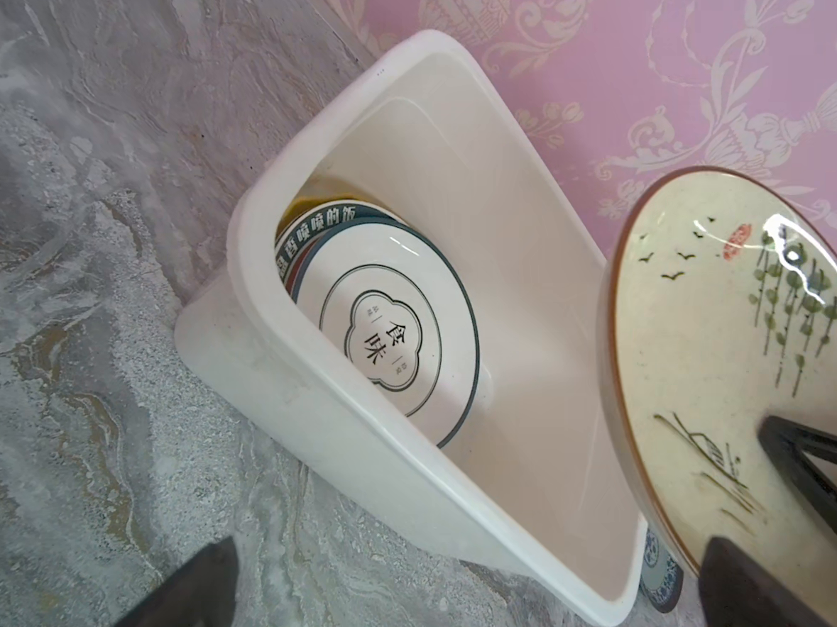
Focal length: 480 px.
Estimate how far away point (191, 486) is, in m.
0.30
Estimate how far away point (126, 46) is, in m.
0.34
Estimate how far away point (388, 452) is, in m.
0.21
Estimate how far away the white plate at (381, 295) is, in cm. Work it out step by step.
Real span ≈ 17.6 cm
Edges: (323, 235), (475, 387)
Apparent span = √((475 - 323)² + (387 - 235)²) = 215 px
Depth = focal length × real span / apparent span = 480 × 17.6 / 215 = 39.3 cm
